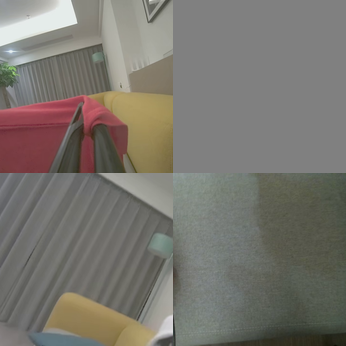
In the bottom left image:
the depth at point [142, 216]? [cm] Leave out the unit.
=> 367
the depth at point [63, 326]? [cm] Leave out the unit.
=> 266
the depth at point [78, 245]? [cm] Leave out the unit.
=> 359
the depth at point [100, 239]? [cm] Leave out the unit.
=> 361
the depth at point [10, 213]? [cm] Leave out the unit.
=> 358
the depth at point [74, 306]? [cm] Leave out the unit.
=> 269
